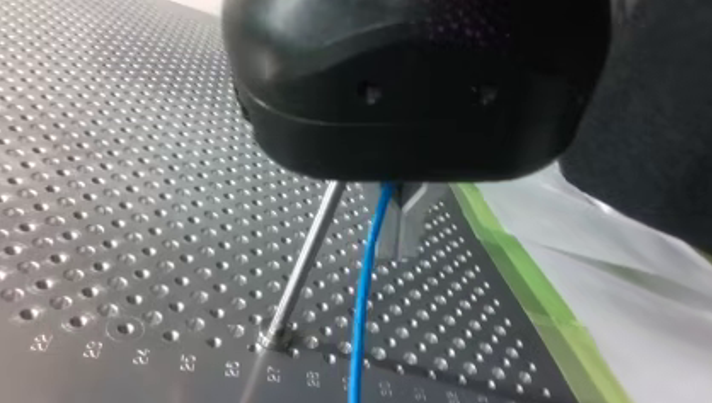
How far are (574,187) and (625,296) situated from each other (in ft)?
1.210

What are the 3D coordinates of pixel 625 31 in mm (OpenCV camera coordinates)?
(423, -267, 818)

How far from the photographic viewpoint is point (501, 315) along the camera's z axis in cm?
36.9

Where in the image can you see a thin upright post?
(302, 272)

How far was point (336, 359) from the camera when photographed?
27.1 centimetres

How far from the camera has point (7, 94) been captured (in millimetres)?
377

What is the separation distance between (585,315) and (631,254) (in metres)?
0.226

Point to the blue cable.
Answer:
(363, 295)

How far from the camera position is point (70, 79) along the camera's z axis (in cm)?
43.5

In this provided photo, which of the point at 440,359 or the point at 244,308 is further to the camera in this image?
the point at 440,359

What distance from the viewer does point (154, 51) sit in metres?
0.561

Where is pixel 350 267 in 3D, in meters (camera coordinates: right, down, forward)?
(-0.004, 0.045, 0.349)

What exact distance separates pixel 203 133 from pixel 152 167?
0.272 feet

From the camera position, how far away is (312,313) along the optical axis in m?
0.296

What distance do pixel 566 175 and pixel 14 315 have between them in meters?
0.825

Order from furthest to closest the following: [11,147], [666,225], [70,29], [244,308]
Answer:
[666,225]
[70,29]
[11,147]
[244,308]

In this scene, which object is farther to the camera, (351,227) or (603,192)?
(603,192)

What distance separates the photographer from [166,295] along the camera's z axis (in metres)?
0.268

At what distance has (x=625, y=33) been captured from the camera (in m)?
0.818
